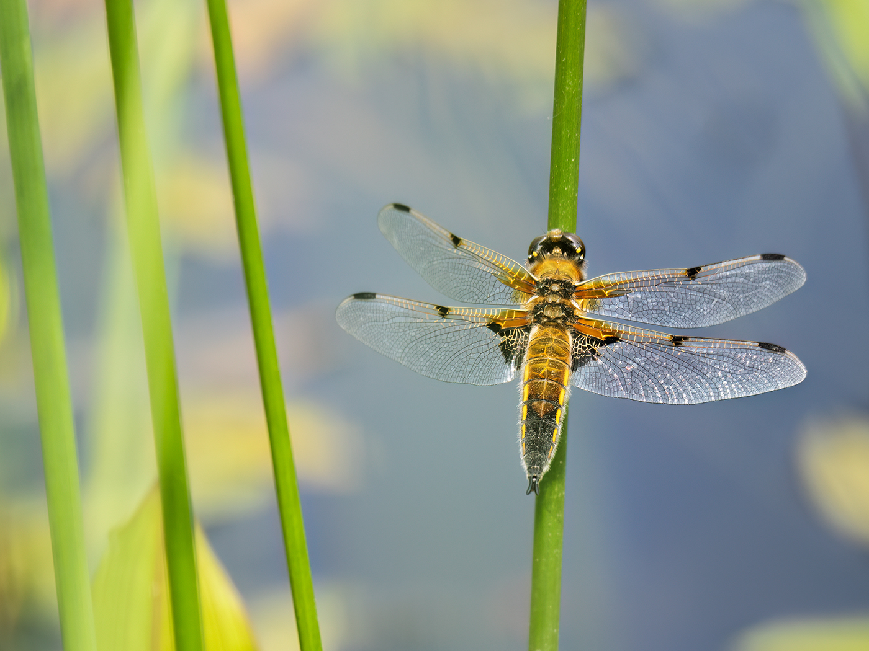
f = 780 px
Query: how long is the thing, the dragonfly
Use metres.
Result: About 0.074 m
